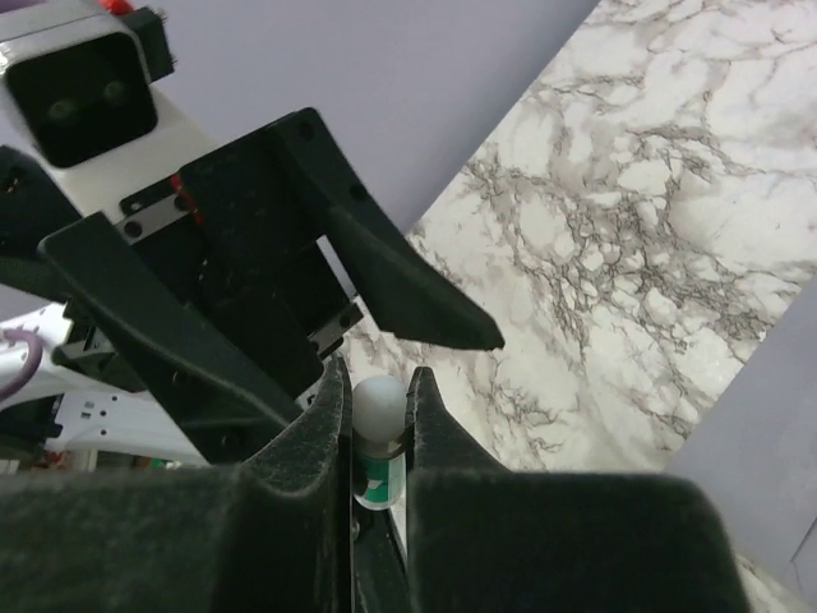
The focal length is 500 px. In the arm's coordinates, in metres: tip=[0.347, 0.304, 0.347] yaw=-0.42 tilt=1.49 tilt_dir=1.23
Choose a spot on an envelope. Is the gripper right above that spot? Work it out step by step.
Envelope: pixel (749, 454)
Going straight down, the gripper lands at: (719, 525)
Error right in the picture ≈ 0.035 m
Error up in the picture ≈ 0.042 m
Picture right, in the arm's axes = (cos(yaw), sin(yaw)) = (cos(-0.42), sin(-0.42)) = (0.913, -0.408)
Picture up, in the arm's axes = (-sin(yaw), cos(yaw)) = (0.408, 0.913)
Move = error right × picture right + error up × picture up = 0.035 × (0.913, -0.408) + 0.042 × (0.408, 0.913) = (0.049, 0.024) m
Target = tip + move = (0.347, 0.304) + (0.049, 0.024) = (0.396, 0.328) m
Length of the move = √(0.049² + 0.024²) = 0.055 m
Lined up (within 0.02 m)? 0.055 ≥ 0.02, so no
